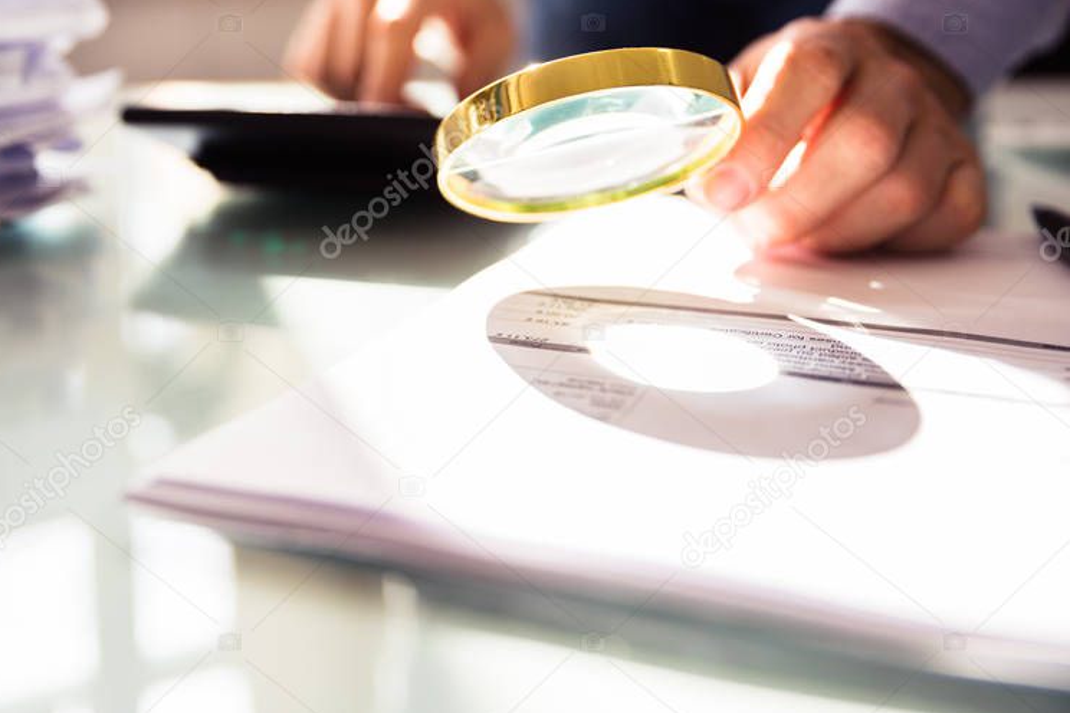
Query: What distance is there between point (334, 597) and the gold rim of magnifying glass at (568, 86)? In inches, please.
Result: 6.6
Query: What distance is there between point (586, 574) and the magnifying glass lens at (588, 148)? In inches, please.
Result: 7.1
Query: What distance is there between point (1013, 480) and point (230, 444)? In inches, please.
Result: 7.2
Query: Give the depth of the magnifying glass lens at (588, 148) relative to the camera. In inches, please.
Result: 19.8
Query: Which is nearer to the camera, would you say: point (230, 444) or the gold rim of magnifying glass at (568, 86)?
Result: point (230, 444)
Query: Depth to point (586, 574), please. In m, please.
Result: 0.358
